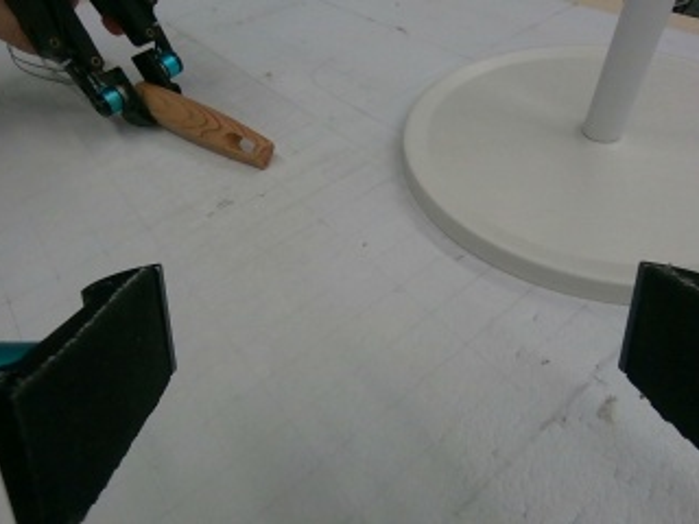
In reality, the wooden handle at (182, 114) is 2.2 centimeters wide.
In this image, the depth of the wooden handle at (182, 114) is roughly 28.9 centimeters.
